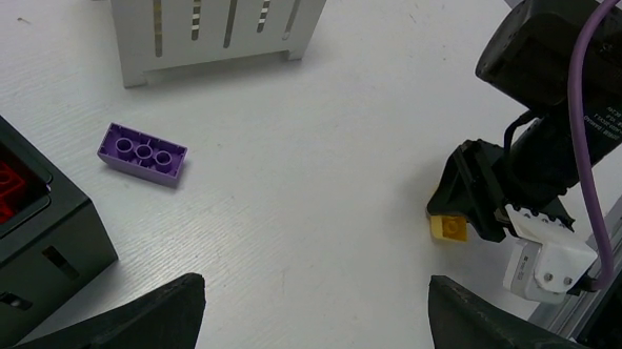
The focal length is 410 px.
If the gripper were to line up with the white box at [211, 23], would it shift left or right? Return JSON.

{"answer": "left"}

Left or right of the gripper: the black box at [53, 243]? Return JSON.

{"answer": "left"}

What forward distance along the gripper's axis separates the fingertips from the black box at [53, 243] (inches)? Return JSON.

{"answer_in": 2.1}

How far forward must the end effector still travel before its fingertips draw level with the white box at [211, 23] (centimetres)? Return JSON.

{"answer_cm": 28.0}

